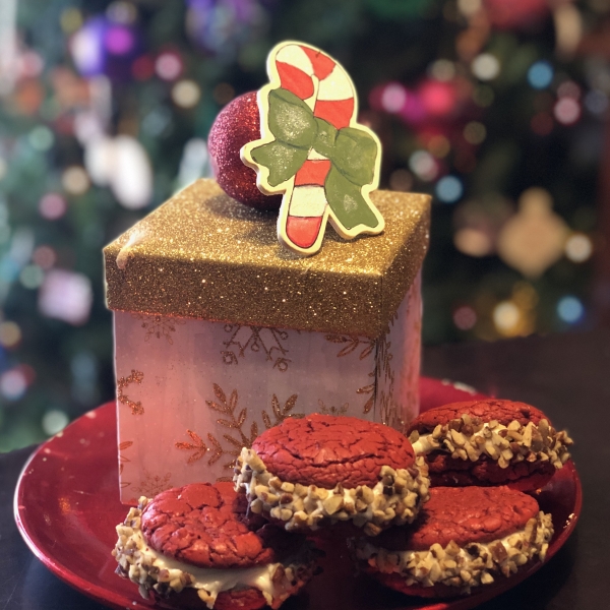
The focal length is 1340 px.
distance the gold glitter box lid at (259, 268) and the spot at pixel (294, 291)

Roughly 16mm.

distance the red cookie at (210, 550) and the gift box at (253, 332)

Roughly 102mm.

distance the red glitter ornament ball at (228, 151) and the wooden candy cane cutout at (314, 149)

Roughly 37mm.

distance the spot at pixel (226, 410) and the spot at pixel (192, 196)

Roughly 107mm.

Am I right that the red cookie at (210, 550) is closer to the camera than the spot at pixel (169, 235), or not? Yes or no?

Yes.

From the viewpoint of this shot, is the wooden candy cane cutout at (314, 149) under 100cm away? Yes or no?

Yes.

